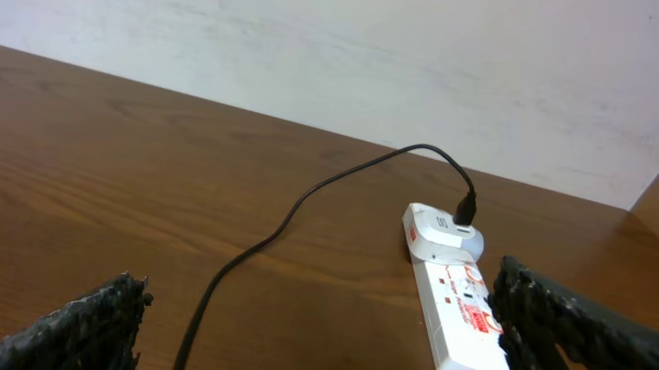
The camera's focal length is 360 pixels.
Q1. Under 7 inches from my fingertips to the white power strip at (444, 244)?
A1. No.

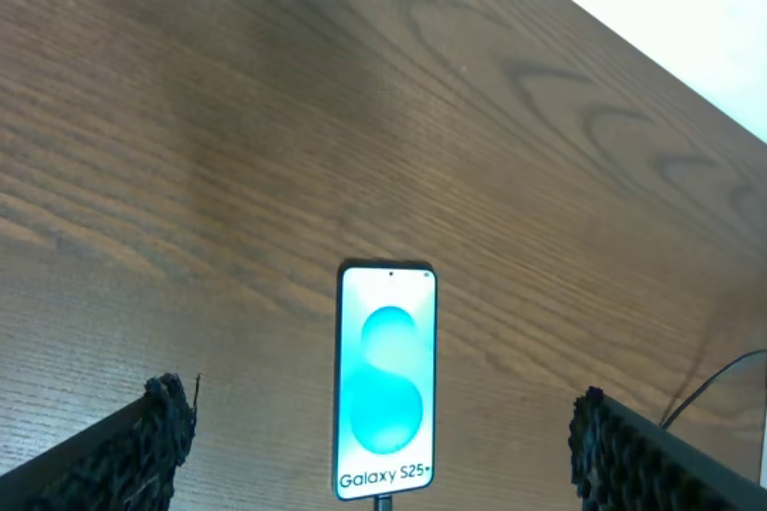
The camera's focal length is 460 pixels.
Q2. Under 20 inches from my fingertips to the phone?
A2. Yes.

